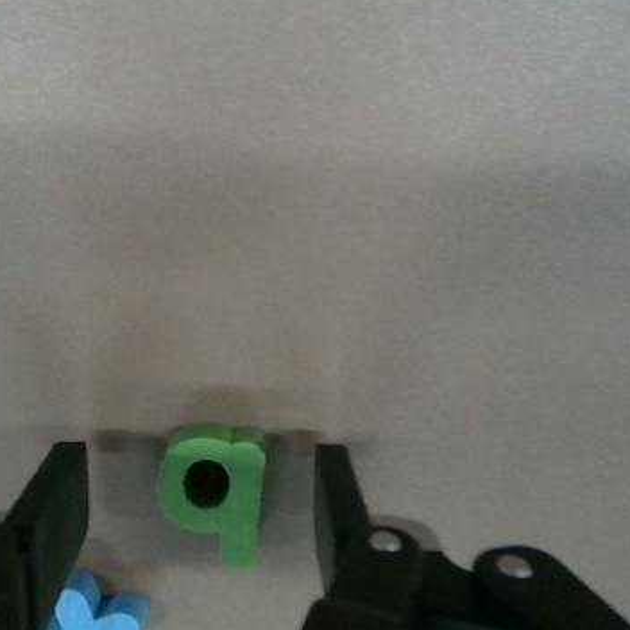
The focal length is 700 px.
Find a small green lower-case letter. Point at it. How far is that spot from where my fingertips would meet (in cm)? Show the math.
Where the fingertips would meet: pixel (198, 504), depth ≈ 16.4 cm
Small green lower-case letter: pixel (210, 485), depth ≈ 16.1 cm
Forward = object depth − fingertip depth = 16.1 − 16.4 = -0.3 cm
Right of the fingertips ≈ 0.3 cm
Down from the fingertips ≈ -0.5 cm
Total distance = √(forward² + right² + down²) = √((-0.3)² + 0.3² + (-0.5)²) = 0.7 cm
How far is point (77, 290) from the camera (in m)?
0.15
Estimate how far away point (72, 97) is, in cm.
14.7
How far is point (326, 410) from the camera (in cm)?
15.9
